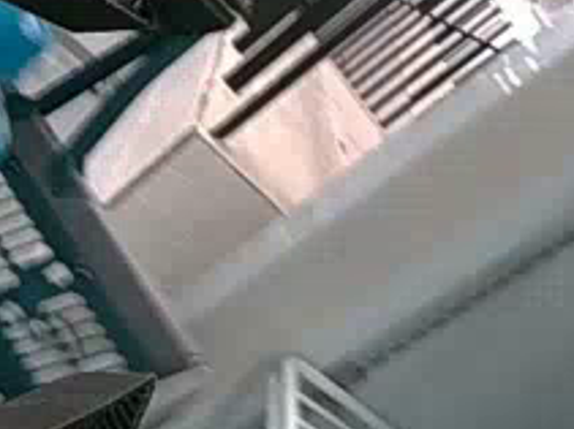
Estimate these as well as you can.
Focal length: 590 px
Input: Distance, the spot at (480, 188) to the spot at (564, 183) (inches)?
Output: 1.7in
Input: Where along the depth axis is the spot at (393, 107), counting from the camera (inches)?
Output: 147.9in
Input: Given 10in, is the spot at (148, 6) nearer the camera than that?
Output: yes
